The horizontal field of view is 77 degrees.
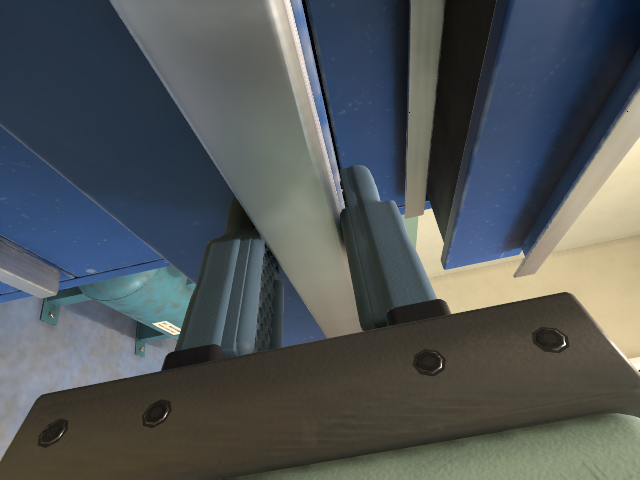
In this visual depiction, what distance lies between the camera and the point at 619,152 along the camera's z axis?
0.254 m

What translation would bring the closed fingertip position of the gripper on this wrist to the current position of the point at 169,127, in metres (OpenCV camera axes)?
(-0.041, -0.023, -0.032)

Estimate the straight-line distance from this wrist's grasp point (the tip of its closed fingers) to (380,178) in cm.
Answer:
32.9

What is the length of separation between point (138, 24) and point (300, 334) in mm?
291

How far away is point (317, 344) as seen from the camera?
0.068 m

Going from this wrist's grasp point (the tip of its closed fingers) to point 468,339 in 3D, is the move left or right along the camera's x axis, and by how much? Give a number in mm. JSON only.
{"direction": "right", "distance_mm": 28}

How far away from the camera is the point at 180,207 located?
15.6 cm

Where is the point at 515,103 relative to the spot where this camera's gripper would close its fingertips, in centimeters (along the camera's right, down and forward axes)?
(12.7, -7.4, 9.7)

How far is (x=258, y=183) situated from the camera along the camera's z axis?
0.315 feet

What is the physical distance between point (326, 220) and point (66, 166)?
86 millimetres

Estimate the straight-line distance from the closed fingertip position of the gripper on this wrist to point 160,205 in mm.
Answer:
56

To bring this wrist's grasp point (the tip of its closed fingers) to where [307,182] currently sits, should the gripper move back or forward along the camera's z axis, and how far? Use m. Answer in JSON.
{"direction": "back", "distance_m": 0.055}

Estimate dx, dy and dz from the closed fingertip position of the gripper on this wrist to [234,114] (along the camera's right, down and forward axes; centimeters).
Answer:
(-1.2, -1.3, -7.6)

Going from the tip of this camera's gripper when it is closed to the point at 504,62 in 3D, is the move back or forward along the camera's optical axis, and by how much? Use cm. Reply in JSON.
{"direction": "forward", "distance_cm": 6.8}

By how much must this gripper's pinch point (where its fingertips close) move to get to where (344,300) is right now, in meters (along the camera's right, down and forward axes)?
(0.015, 0.038, 0.022)

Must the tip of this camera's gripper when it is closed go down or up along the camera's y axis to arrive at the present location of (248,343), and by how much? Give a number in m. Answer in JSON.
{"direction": "down", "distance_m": 0.034}

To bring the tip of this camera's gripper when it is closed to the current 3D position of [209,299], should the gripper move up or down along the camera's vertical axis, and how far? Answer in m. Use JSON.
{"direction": "down", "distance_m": 0.026}

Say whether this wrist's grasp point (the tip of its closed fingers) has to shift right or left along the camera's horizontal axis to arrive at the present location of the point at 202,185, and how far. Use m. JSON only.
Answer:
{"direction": "left", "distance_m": 0.038}

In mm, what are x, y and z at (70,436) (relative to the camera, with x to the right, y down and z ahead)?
(-40, 31, 64)

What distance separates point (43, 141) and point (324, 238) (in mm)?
88
